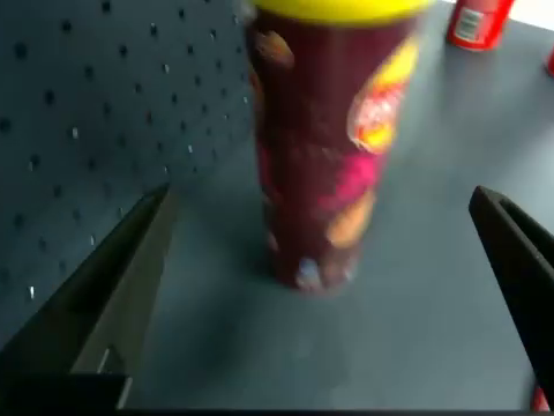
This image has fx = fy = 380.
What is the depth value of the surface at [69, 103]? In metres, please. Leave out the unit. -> 0.219
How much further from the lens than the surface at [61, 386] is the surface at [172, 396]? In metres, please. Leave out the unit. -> 0.177
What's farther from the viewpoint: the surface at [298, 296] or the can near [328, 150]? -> surface at [298, 296]
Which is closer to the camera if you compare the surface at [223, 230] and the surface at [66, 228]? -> surface at [66, 228]
